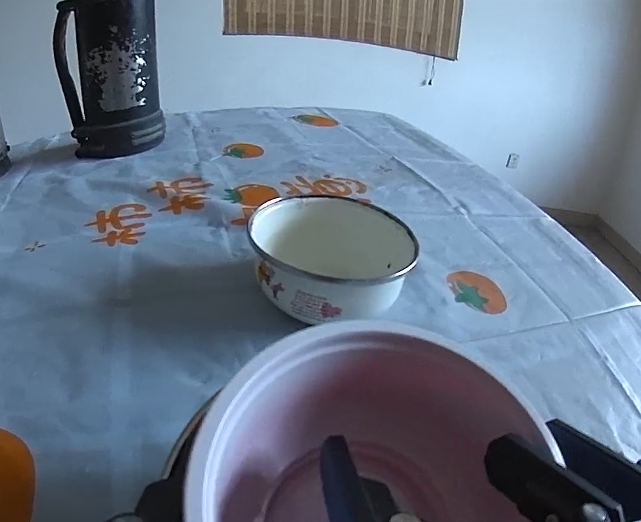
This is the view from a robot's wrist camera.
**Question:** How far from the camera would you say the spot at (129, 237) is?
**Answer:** Roughly 309 mm from the viewpoint.

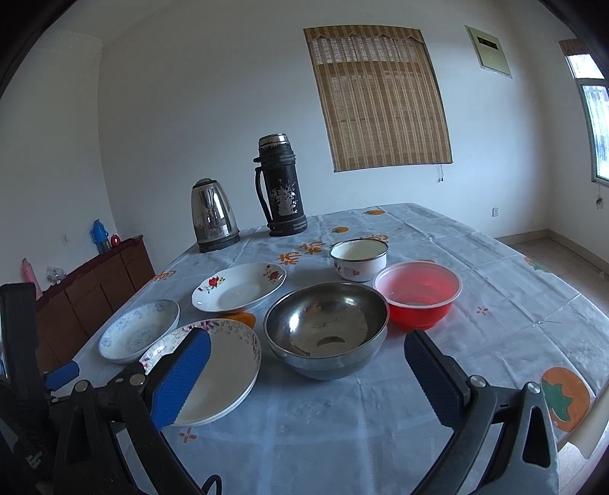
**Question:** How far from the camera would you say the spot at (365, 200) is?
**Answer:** Roughly 1993 mm from the viewpoint.

